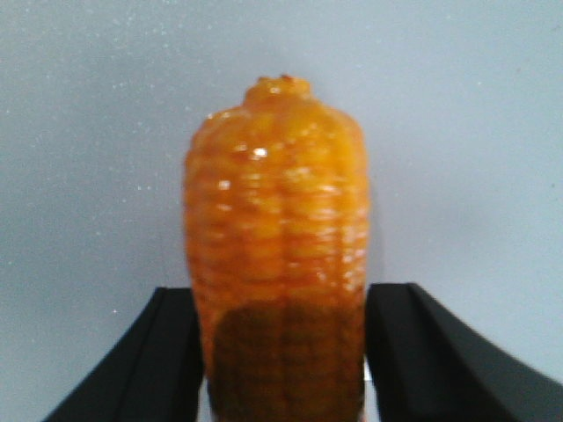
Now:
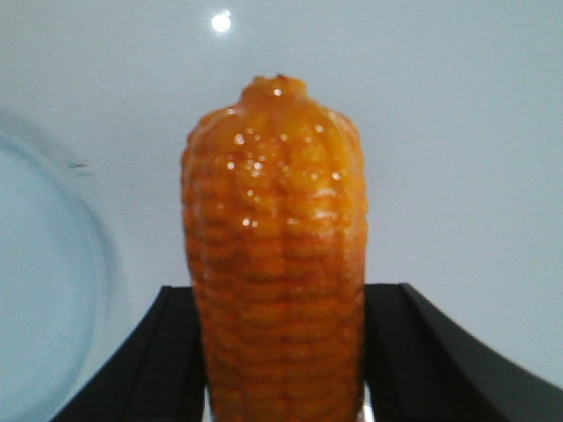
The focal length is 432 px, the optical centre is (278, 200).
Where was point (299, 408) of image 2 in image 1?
moved
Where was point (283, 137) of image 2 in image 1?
moved
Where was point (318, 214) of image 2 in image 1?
moved
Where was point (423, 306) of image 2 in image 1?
on the gripper
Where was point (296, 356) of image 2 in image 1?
moved
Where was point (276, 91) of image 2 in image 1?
moved
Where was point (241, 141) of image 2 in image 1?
moved
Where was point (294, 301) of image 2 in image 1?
moved
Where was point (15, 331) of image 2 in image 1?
out of view
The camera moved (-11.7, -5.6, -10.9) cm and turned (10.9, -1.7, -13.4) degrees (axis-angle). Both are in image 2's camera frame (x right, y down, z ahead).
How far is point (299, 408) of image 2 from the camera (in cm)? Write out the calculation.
Same point in image 1: it moved, so can't triangulate
Depth ≈ 8.7 cm
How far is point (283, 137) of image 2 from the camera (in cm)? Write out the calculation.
Same point in image 1: it moved, so can't triangulate
Depth ≈ 8.2 cm
